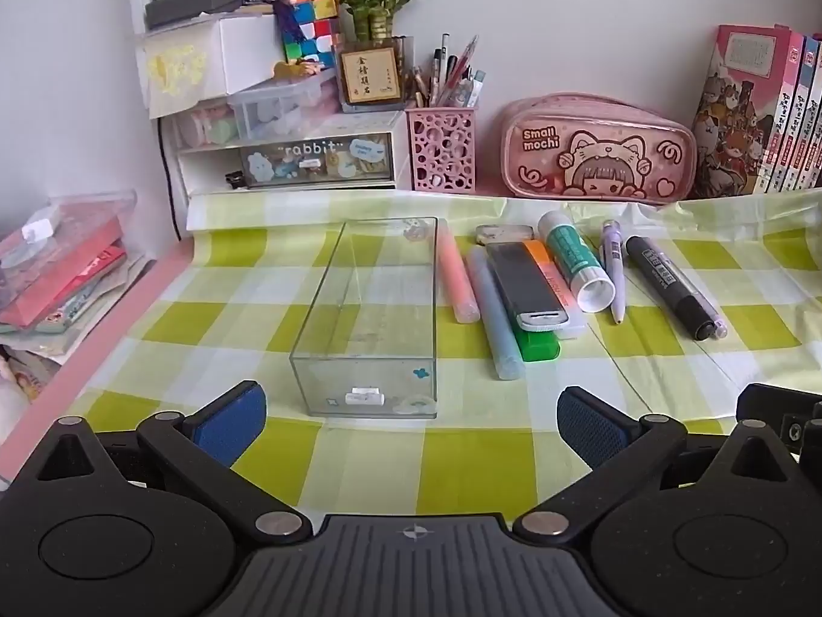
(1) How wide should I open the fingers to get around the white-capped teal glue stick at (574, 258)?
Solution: approximately 2.8 cm
